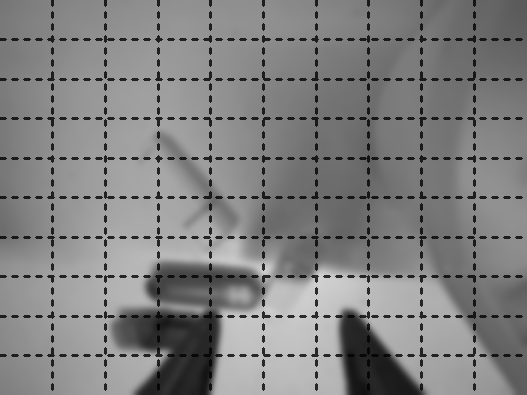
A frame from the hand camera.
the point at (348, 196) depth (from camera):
10 centimeters
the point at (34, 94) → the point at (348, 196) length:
15 centimeters
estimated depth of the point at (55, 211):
12 centimeters
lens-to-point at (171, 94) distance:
10 centimeters
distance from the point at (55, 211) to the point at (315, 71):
14 centimeters
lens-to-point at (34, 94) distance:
10 centimeters
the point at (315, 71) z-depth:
9 centimeters
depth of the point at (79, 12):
9 centimeters
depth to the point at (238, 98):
9 centimeters
